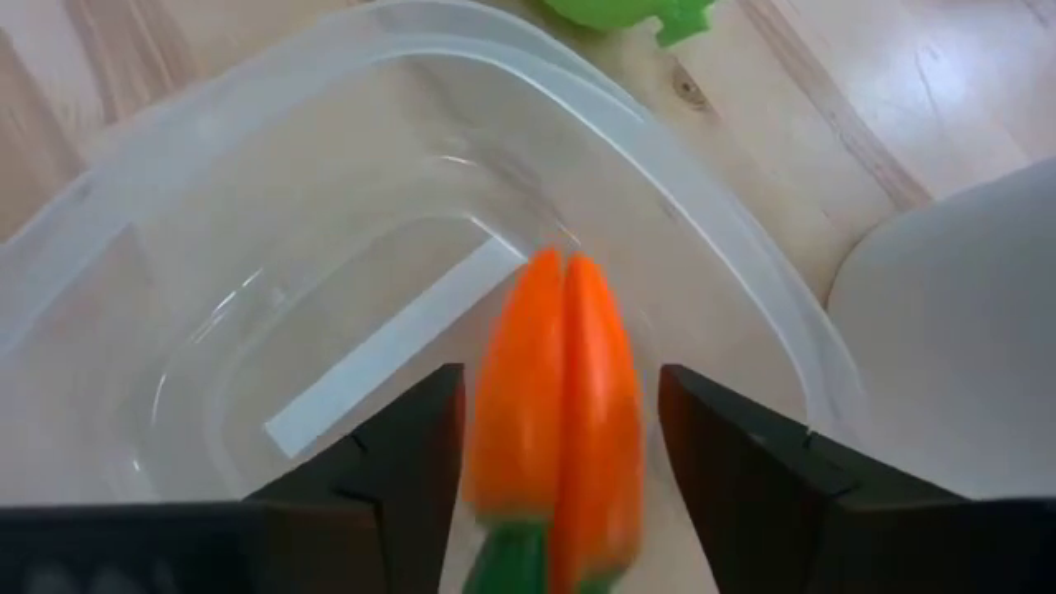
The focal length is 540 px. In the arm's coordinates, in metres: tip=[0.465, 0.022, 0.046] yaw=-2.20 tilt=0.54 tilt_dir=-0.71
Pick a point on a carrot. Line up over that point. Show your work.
Carrot: pixel (553, 411)
Spot straight below the gripper: (577, 388)
Offset right in the image ≈ -0.006 m
Offset up in the image ≈ -0.004 m
Image right, in the arm's axes = (cos(yaw), sin(yaw)) = (cos(-2.20), sin(-2.20)) = (-0.589, -0.808)
Image up, in the arm's axes = (-sin(yaw), cos(yaw)) = (0.808, -0.589)
Move = offset right * image right + offset up * image up = -0.006 * (-0.589, -0.808) + (-0.004) * (0.808, -0.589) = (0.000, 0.007) m
Target = tip + move = (0.465, 0.022) + (0.000, 0.007) = (0.465, 0.029) m
Distance to move = sqrt(0.000^2 + 0.007^2) = 0.007 m
Lined up before moving (within 0.02 m)? 0.007 < 0.02, so yes
